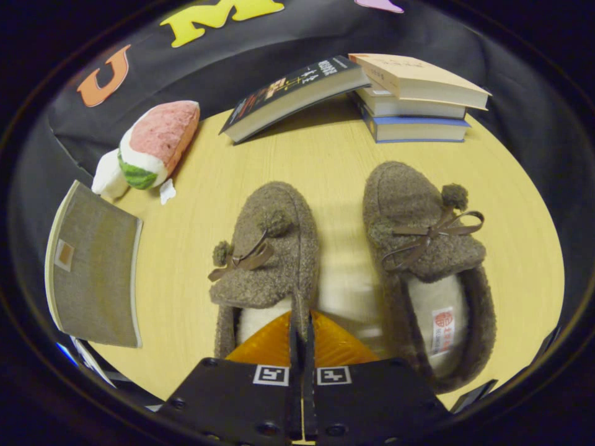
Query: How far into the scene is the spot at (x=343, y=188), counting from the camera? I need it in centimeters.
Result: 22.3 centimeters
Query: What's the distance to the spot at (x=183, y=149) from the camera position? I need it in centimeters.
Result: 34.4 centimeters
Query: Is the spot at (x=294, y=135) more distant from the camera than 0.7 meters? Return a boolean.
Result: false
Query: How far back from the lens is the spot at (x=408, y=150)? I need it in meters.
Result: 0.231 meters
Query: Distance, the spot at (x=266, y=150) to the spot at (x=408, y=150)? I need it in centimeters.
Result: 21.6 centimeters
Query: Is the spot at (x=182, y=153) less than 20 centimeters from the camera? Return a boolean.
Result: false
